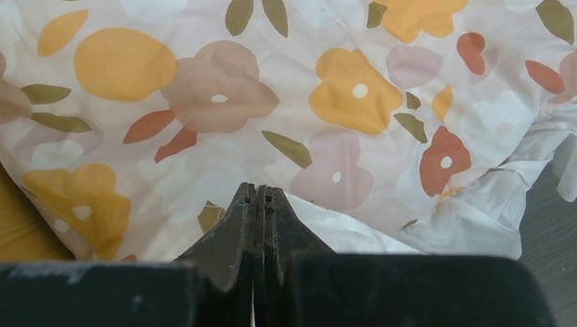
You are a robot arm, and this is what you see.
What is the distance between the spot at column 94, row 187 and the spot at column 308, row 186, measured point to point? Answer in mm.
125 mm
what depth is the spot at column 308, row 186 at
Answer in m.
0.248 m
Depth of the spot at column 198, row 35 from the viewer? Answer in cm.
23.1 cm
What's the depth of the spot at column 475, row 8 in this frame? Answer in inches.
11.8 in
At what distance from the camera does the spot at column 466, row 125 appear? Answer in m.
0.305 m
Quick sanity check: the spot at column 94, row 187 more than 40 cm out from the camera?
No
